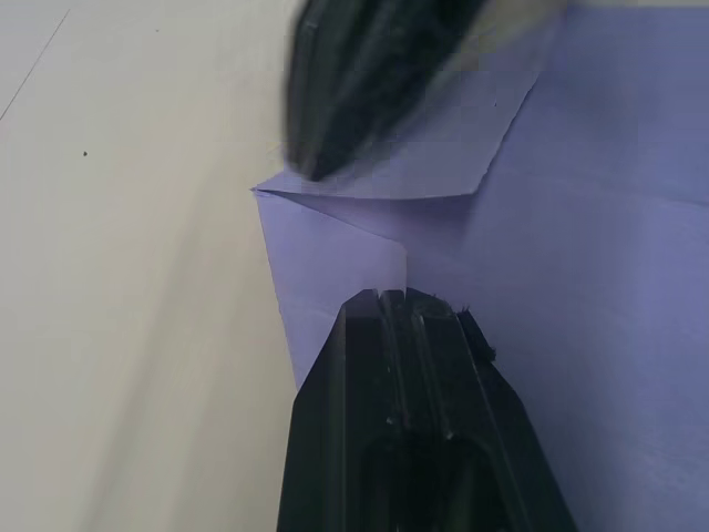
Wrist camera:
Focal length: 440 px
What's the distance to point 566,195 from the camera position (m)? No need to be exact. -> 0.10
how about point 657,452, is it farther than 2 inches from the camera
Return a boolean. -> true
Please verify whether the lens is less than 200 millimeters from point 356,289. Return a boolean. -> true
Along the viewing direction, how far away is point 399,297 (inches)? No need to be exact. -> 3
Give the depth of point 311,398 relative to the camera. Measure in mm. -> 65
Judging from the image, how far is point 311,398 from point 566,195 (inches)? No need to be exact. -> 3
